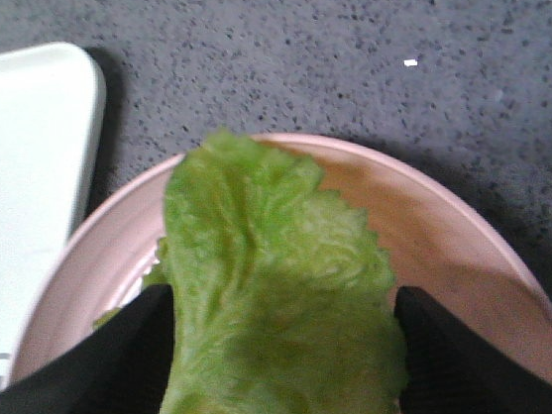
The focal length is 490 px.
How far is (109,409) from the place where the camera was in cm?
8.0

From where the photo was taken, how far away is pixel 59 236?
233 mm

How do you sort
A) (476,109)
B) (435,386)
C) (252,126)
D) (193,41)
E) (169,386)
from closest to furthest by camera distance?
(435,386), (169,386), (476,109), (252,126), (193,41)

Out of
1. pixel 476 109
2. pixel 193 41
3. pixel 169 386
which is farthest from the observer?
pixel 193 41

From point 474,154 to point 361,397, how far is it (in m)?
0.097

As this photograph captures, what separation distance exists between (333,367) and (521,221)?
8.5cm

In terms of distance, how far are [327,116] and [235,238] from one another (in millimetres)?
76

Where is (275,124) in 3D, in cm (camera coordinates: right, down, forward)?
(0.0, -3.5, 20.6)

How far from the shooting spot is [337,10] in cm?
20.9

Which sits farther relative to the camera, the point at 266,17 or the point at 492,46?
the point at 266,17

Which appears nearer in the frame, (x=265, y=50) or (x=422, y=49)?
(x=422, y=49)

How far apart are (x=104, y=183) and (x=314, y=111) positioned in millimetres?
106

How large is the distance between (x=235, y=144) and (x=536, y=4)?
120mm

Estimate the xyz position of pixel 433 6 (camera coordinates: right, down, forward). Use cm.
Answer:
(6.2, -7.9, 19.1)

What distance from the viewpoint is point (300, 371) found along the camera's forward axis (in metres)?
0.112

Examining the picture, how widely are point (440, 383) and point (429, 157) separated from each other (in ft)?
0.326

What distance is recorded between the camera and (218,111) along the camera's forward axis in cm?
22.1

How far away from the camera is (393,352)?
112 mm

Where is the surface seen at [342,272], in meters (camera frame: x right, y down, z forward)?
(0.017, 0.017, 0.127)

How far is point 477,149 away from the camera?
16.8 cm

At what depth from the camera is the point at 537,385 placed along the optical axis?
7.7 centimetres

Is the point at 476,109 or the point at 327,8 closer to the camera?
the point at 476,109

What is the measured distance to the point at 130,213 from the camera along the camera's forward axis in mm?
197
